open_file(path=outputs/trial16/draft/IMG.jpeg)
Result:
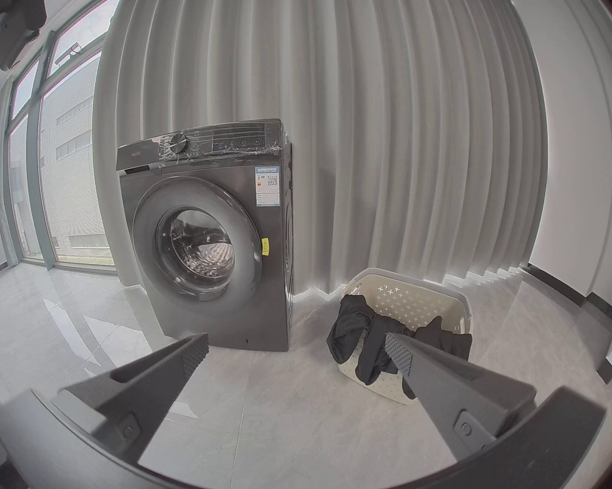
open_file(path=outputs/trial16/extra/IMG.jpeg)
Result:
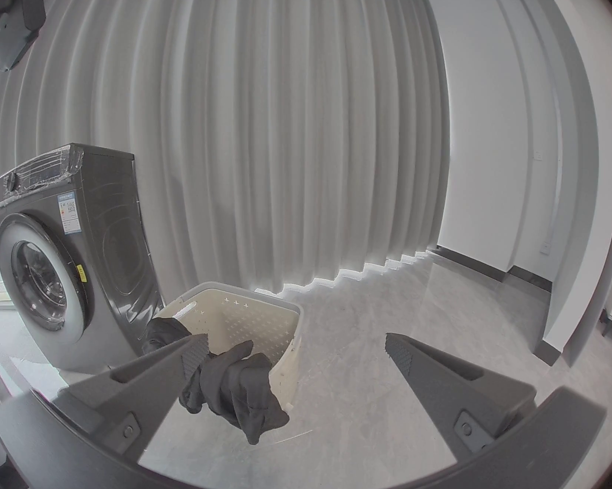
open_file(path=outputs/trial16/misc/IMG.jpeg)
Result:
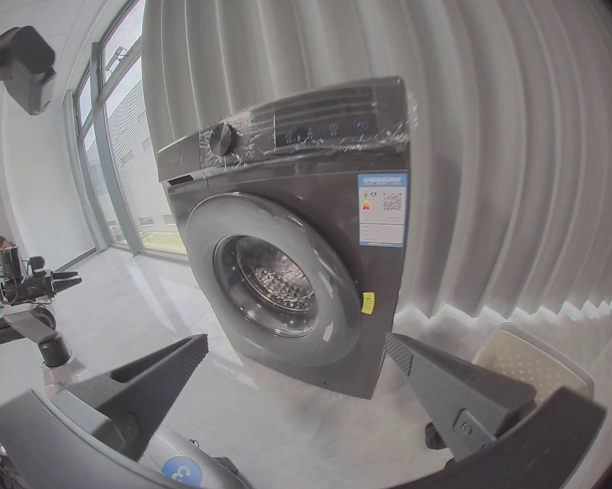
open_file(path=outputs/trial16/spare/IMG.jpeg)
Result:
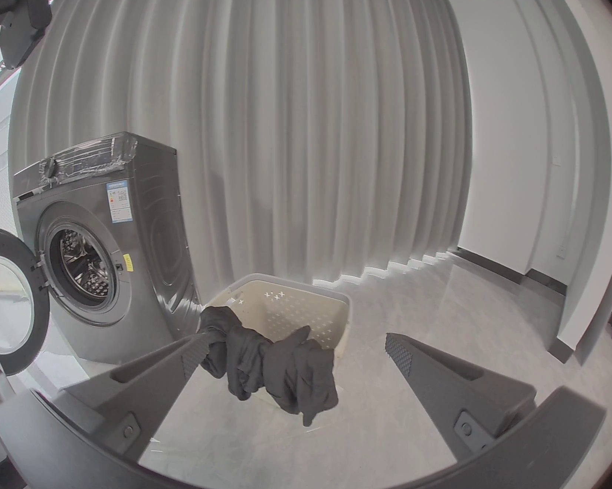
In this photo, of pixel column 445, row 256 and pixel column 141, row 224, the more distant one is pixel column 445, row 256.
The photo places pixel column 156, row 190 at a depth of 52.9 centimeters.
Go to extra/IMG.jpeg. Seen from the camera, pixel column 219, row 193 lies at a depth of 86.6 centimeters.
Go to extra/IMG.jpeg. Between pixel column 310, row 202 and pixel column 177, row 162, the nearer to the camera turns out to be pixel column 177, row 162.
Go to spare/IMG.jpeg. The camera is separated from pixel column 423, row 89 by 97.0 centimeters.
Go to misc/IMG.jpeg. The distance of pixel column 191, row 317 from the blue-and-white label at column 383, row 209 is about 118.1 centimeters.
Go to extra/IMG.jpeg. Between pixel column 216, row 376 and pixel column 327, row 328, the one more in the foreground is pixel column 216, row 376.
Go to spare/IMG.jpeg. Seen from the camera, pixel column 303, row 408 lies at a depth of 32.9 centimeters.
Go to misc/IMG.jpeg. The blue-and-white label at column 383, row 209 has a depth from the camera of 26.2 centimeters.
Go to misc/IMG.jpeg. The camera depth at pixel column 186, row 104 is 72.2 centimeters.
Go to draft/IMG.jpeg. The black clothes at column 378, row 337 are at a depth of 45.2 centimeters.
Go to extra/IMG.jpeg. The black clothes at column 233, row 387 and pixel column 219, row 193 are 82.1 centimeters apart.
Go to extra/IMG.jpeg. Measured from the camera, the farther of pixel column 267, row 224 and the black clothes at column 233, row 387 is pixel column 267, row 224.
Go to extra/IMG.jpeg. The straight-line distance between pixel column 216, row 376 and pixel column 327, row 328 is 66.8 centimeters.
